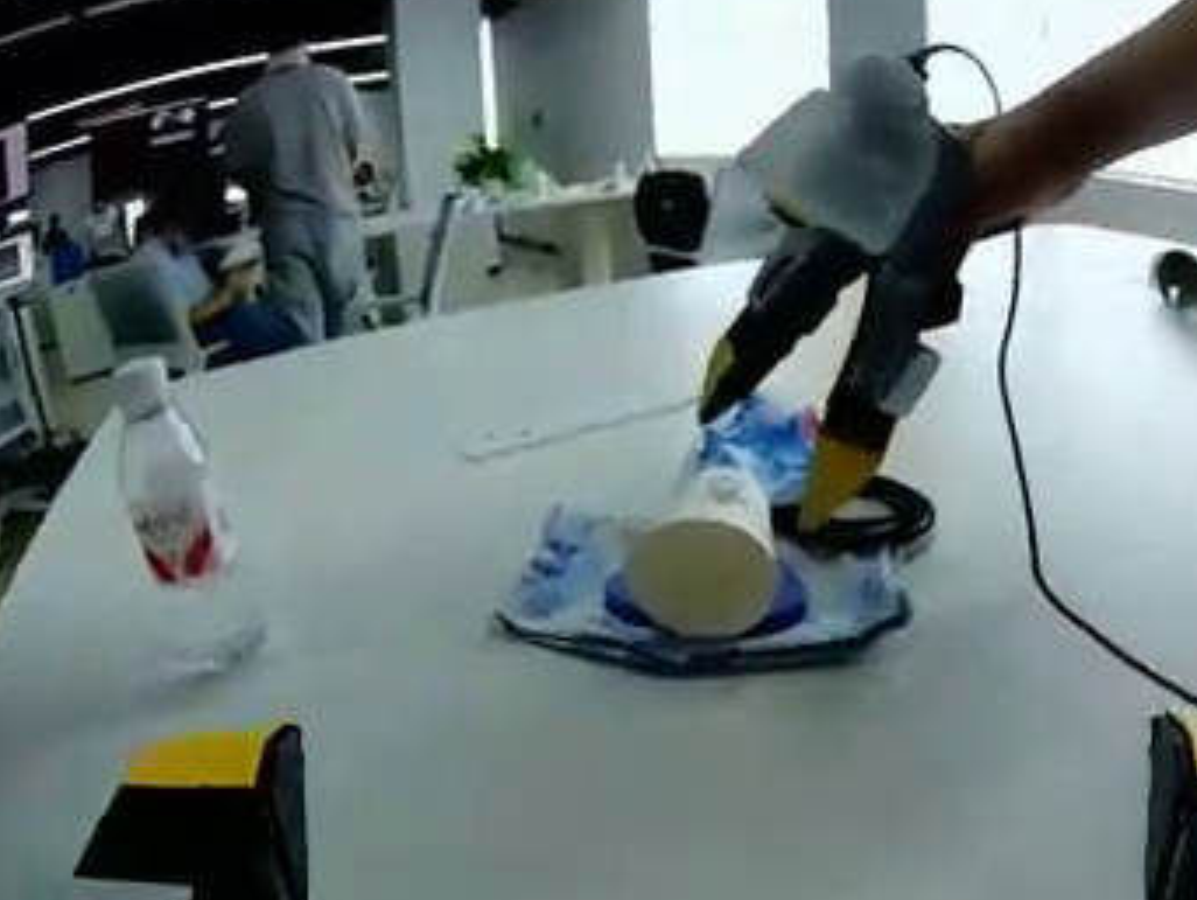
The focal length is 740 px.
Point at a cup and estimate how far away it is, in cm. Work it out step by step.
Pixel: (705, 555)
Opposite edges: (624, 553), (775, 553)
Span in the image = 775 - 624 = 151 px
Physical span ≈ 7.2 cm
Depth = focal length × physical span / span in the image = 740 × 7.2 / 151 = 35.3 cm
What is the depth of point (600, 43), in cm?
497.7
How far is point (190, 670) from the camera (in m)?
0.338
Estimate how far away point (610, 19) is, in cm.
480.5
